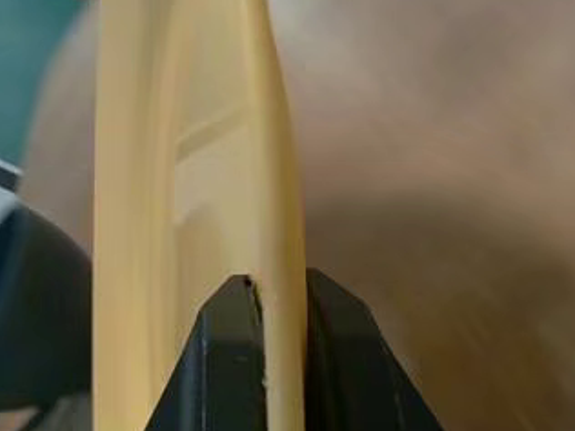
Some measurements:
Query: Is it the spot at pixel (555, 4) or the plate at (184, 80) that's farther from the camera?
A. the spot at pixel (555, 4)
B. the plate at (184, 80)
Result: A.
Query: what is distance of the spot at pixel (443, 191) to the camera
A. 31.6 cm
B. 21.3 cm
Result: B.
Query: Judging from the image, how far is the plate at (184, 80) from the spot at pixel (228, 430)?
A. 12.1 cm
B. 23.1 cm
C. 6.3 cm
Result: A.
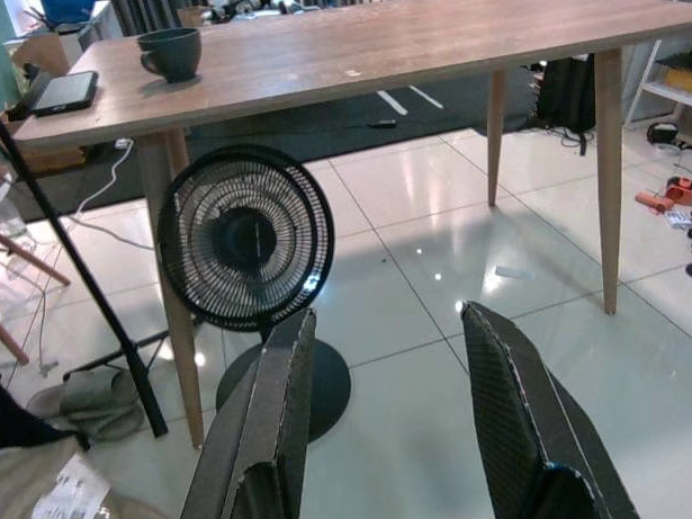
Query: Is it the black stand pole at (90, 280) or the spot at pixel (519, 342) that's farther from the camera?
A. the black stand pole at (90, 280)
B. the spot at pixel (519, 342)
Result: A.
Query: what is distance of the spot at pixel (504, 64) to the camera
A. 68.5 cm
B. 126.4 cm
Result: A.
Query: Judging from the image, how far is the black stand pole at (90, 280) from the spot at pixel (504, 64)?
A. 84.4 cm
B. 143.6 cm
Result: A.
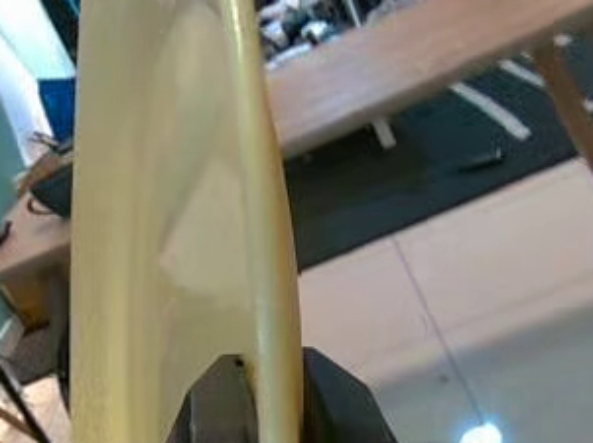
Query: Is it the spot at pixel (493, 52) or the spot at pixel (270, 140) that's farther from the camera?
A. the spot at pixel (493, 52)
B. the spot at pixel (270, 140)
Result: A.
Query: what is distance of the spot at pixel (138, 207) to the camera
A. 4.0 cm
B. 17.2 cm
C. 8.3 cm
D. 2.0 cm
Result: B.
Query: Judging from the image, how far is the spot at pixel (270, 140) from the spot at pixel (103, 219)?
A. 3.9 cm
B. 6.7 cm
C. 11.5 cm
D. 19.8 cm
Result: C.
